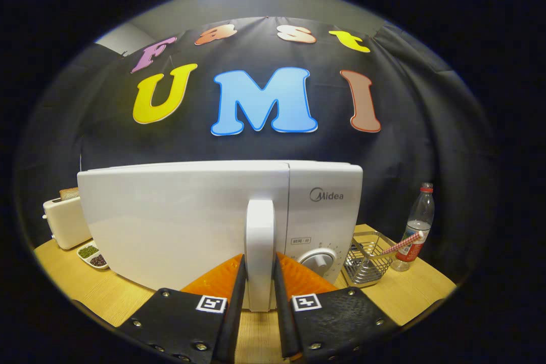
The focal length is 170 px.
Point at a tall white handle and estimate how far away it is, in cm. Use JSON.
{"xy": [260, 227], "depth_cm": 10.7}
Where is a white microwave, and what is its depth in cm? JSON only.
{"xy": [325, 212], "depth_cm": 12.8}
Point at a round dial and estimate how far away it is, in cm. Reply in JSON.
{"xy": [317, 261], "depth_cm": 12.9}
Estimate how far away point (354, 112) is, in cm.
43.7
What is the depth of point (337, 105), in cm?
44.0
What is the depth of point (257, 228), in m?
0.107
